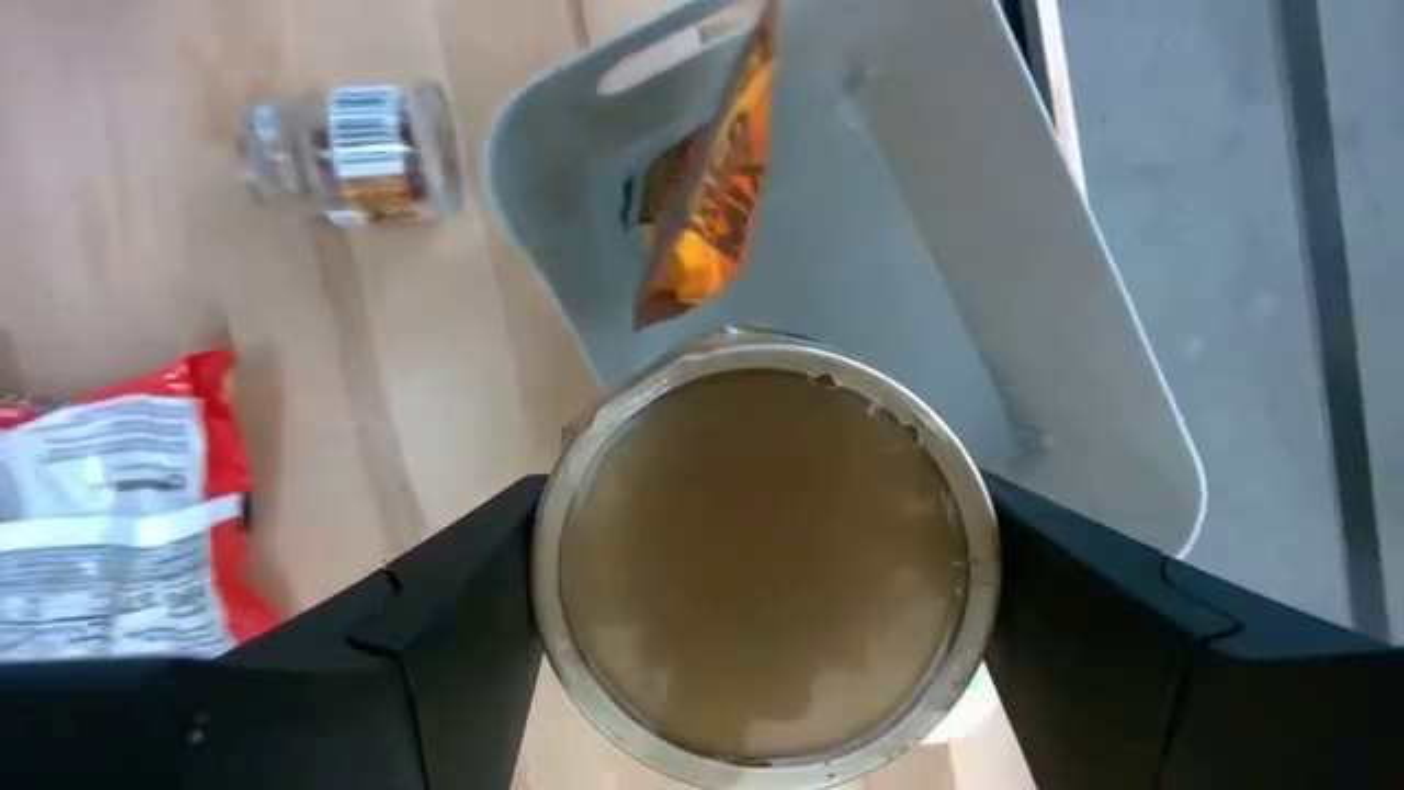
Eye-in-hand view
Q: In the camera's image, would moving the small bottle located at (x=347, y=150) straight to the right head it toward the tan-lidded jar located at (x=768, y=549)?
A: yes
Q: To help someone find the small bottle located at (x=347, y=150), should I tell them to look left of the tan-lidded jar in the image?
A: yes
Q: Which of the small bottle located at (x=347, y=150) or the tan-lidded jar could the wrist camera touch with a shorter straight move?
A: the tan-lidded jar
